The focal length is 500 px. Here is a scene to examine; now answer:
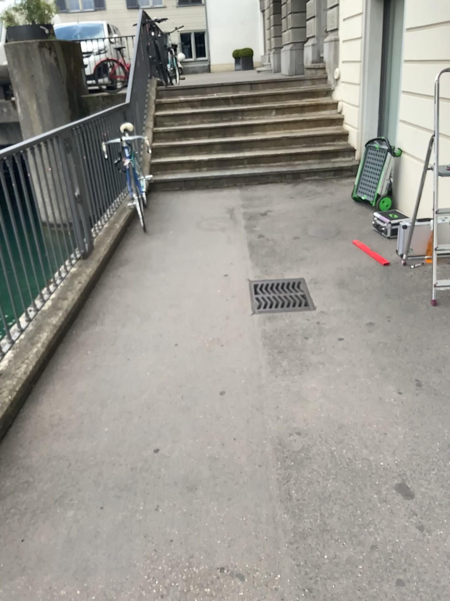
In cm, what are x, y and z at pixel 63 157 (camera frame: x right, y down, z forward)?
(-116, -98, 362)

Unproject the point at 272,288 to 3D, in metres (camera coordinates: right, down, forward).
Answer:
(0.35, -0.04, 3.71)

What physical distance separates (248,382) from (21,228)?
1.55m

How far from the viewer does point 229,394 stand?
2.55 m

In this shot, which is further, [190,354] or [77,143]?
[77,143]

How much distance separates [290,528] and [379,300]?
2012 millimetres

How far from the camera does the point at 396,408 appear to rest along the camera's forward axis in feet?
7.70

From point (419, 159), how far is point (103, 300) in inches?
120

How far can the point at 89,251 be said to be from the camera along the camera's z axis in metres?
3.98

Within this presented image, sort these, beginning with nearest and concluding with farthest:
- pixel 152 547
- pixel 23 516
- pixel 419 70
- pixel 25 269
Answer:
pixel 152 547 → pixel 23 516 → pixel 25 269 → pixel 419 70

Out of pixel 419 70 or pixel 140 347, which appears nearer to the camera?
pixel 140 347

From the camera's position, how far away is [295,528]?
1.78 meters

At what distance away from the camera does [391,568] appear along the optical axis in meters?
1.62

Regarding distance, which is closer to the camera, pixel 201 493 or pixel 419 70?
pixel 201 493

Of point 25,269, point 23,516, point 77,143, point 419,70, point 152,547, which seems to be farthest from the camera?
point 419,70

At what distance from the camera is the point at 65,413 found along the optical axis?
2471 millimetres

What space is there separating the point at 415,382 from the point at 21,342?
210cm

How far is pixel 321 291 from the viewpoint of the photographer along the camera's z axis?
366cm

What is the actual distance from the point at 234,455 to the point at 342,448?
0.46 m

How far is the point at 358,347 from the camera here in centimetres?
289

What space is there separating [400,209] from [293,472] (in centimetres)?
364

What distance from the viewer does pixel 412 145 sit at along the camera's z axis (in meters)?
4.64

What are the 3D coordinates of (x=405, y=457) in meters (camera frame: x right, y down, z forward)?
(0.74, 0.67, 2.06)
